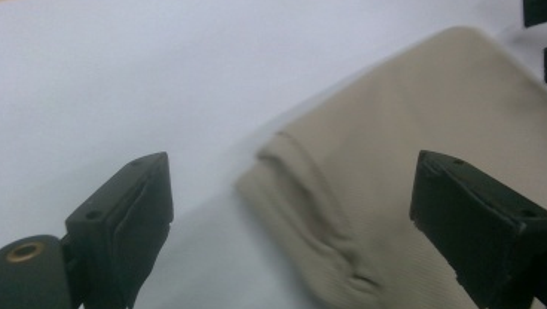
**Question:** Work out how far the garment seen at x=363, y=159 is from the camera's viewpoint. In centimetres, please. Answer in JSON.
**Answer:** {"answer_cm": 15.0}

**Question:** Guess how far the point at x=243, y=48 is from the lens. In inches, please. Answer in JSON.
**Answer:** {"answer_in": 7.0}

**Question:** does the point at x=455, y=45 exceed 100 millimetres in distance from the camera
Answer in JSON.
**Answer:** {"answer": true}

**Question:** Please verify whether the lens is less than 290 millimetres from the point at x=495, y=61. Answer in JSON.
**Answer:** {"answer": true}

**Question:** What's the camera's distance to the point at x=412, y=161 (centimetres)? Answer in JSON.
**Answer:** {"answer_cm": 15.9}

